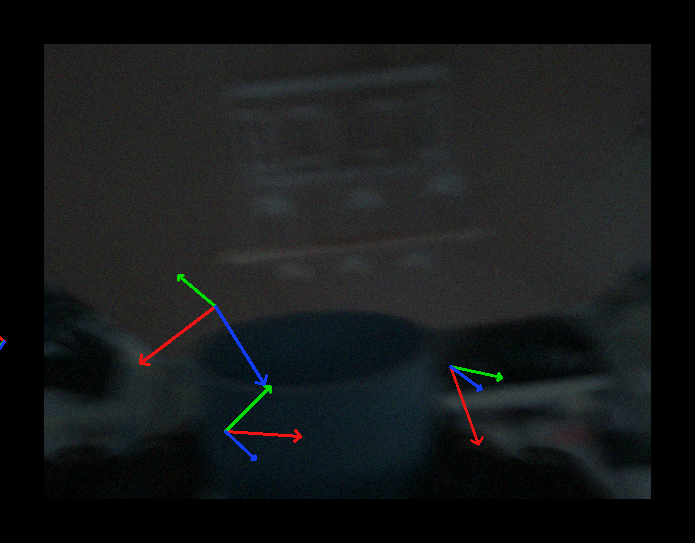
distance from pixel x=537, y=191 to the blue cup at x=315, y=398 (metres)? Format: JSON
{"result_m": 0.597}
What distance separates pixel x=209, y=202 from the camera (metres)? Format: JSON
{"result_m": 0.517}
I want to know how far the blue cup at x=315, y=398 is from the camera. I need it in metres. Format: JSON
{"result_m": 0.089}
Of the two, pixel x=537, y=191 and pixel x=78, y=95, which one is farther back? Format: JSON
{"result": "pixel x=537, y=191"}
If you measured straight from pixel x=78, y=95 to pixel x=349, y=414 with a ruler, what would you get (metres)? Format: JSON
{"result_m": 0.448}
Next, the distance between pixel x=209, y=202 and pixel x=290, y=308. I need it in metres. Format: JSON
{"result_m": 0.355}
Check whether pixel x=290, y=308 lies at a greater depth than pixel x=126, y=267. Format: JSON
{"result": true}
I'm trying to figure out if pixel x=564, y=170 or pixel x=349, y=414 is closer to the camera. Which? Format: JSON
{"result": "pixel x=349, y=414"}
